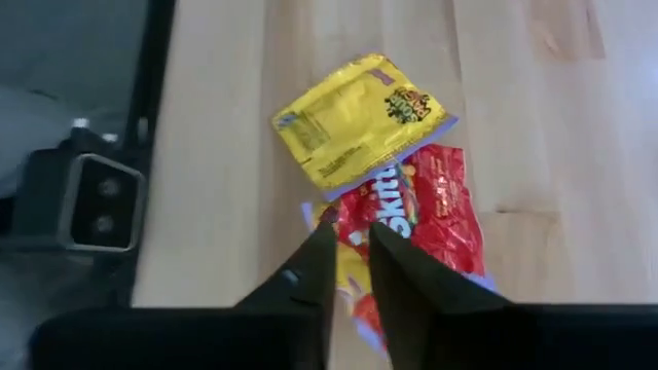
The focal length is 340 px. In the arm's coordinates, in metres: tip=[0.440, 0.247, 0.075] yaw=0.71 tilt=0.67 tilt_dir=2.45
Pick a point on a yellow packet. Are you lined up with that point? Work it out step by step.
Yellow packet: at (364, 118)
Spot straight below the gripper: (363, 252)
Gap right in the picture ≈ 0.002 m
Gap up in the picture ≈ 0.072 m
Picture right, in the arm's axes = (cos(yaw), sin(yaw)) = (cos(0.71), sin(0.71)) = (0.758, 0.652)
Picture up, in the arm's axes = (-sin(yaw), cos(yaw)) = (-0.652, 0.758)
Move = gap right * picture right + gap up * picture up = 0.002 * (0.758, 0.652) + 0.072 * (-0.652, 0.758) = (-0.045, 0.056) m
New position = tip + move = (0.440, 0.247) + (-0.045, 0.056) = (0.395, 0.303) m
Distance to move = sqrt((-0.045)^2 + 0.056^2) = 0.072 m
Lined up (within 0.02 m)? 0.072 >= 0.02, so no
